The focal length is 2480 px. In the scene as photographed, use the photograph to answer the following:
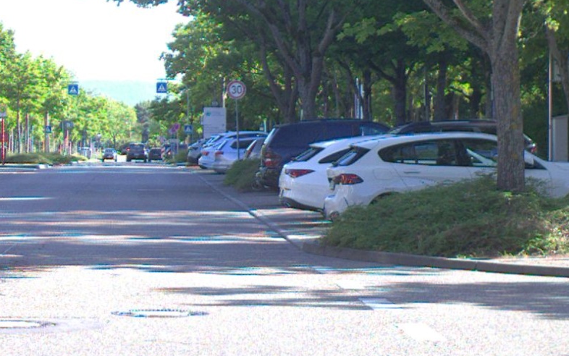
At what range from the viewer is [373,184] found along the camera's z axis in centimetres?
3343

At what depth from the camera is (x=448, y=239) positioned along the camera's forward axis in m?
29.4

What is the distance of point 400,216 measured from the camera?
30717 mm

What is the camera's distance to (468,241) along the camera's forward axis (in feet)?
95.0

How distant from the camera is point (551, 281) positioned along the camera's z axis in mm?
25980

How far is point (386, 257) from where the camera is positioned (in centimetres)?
3002

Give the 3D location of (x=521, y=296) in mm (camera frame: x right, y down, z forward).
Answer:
(2247, 1111, 23624)

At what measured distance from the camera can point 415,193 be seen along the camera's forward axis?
31818mm

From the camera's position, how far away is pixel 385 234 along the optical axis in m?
30.4

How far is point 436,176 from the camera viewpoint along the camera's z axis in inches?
1317

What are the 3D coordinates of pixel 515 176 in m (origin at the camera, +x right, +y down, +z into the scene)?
(2.88, -0.01, 31.08)

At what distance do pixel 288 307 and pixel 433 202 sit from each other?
1010 centimetres

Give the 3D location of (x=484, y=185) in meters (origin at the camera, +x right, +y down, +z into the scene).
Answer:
(2.55, 0.09, 31.73)
